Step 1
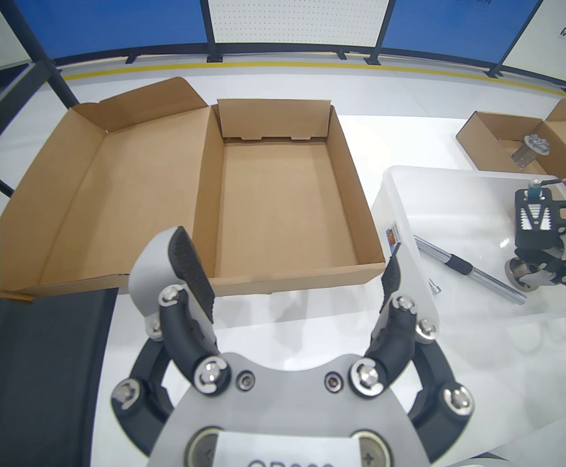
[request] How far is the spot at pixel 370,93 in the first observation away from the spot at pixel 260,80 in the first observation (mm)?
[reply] ~787 mm.
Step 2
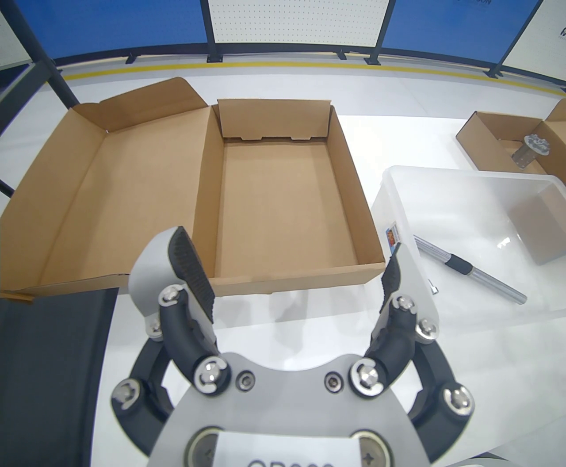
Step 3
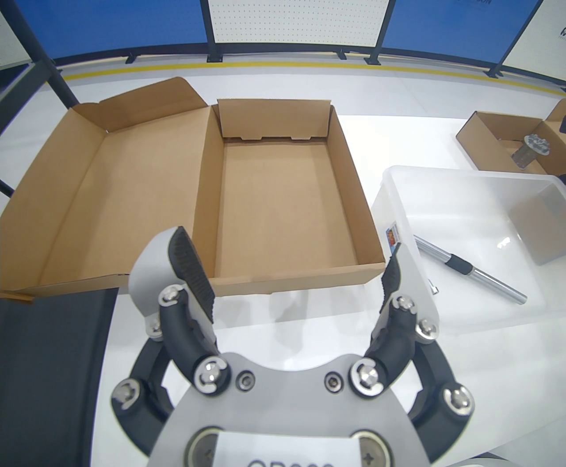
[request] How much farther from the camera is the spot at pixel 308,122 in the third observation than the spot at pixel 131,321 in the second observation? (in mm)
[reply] 124 mm.
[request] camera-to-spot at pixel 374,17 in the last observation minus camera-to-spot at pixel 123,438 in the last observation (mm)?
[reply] ~1223 mm.
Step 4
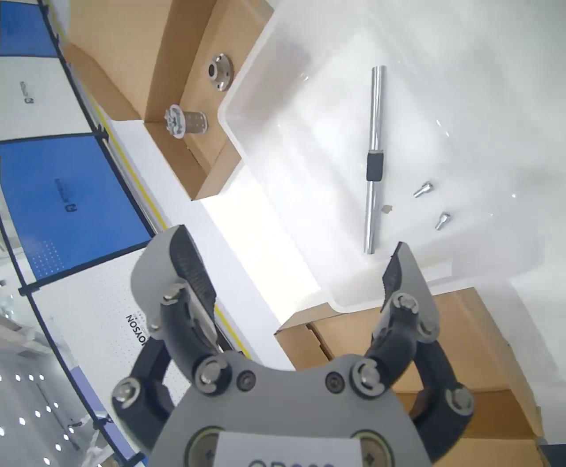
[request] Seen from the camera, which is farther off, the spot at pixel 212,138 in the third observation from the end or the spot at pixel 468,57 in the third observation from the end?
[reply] The spot at pixel 468,57 in the third observation from the end.
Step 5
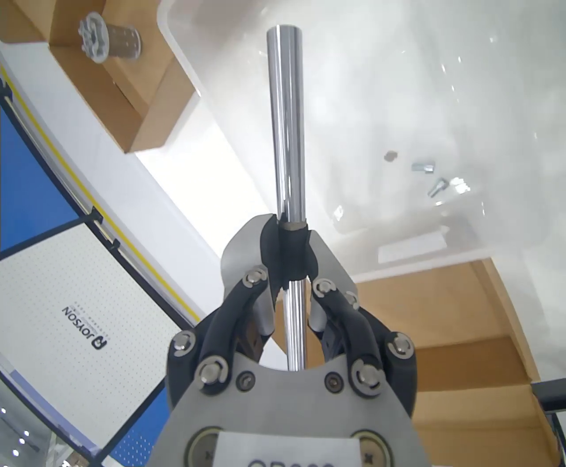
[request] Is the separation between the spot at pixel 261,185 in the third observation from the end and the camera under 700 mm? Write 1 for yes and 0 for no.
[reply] 1
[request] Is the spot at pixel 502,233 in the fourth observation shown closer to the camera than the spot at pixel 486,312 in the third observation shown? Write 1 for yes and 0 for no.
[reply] 1
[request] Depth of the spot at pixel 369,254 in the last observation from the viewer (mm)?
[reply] ~286 mm.
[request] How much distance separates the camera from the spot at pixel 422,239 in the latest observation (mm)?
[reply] ~250 mm.
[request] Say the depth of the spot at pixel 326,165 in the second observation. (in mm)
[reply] ~376 mm.
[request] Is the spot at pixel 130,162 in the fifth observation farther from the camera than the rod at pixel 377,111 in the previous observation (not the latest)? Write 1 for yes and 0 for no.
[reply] 1
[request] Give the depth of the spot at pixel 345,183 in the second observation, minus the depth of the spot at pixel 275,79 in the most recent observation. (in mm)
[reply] 221 mm.
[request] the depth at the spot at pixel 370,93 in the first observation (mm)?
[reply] ~1430 mm.
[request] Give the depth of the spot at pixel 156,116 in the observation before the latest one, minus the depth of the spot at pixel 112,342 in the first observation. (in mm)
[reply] 190 mm.
